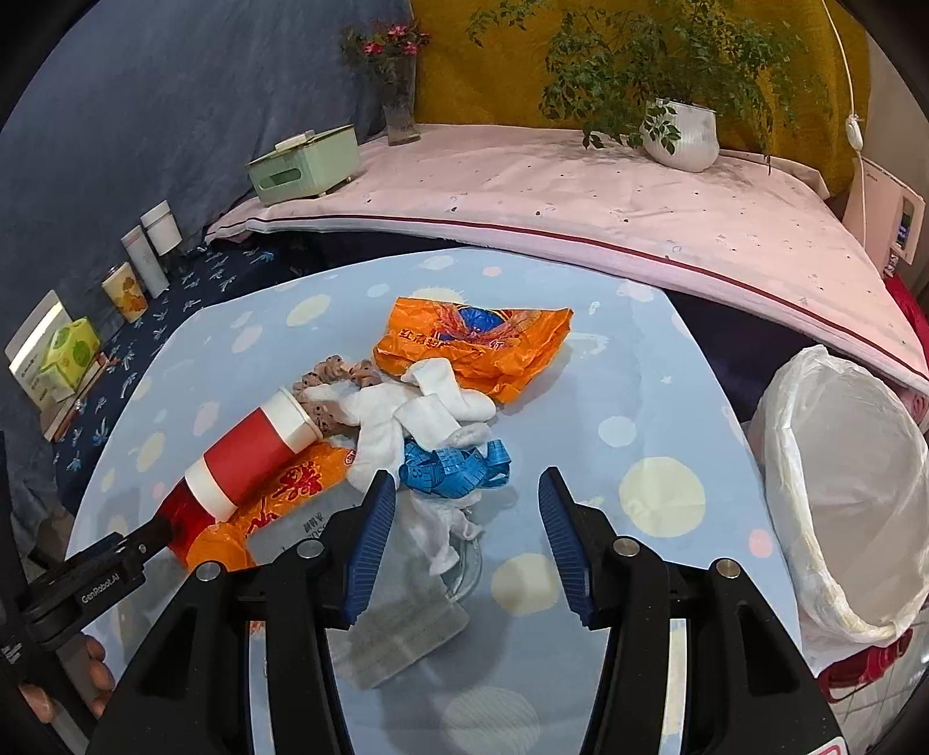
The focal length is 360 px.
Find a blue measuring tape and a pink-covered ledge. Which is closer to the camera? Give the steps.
Blue measuring tape: pixel (459, 465), depth ≈ 14.4 cm
Pink-covered ledge: pixel (581, 192), depth ≈ 39.8 cm
Compare the depths: 14.4 < 39.8
Answer: blue measuring tape
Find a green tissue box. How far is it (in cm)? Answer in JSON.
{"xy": [302, 166], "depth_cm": 47.4}
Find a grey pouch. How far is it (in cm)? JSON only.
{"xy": [395, 633], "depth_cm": 13.3}
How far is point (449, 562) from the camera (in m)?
0.15
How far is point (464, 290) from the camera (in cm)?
32.8
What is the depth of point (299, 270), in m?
0.66
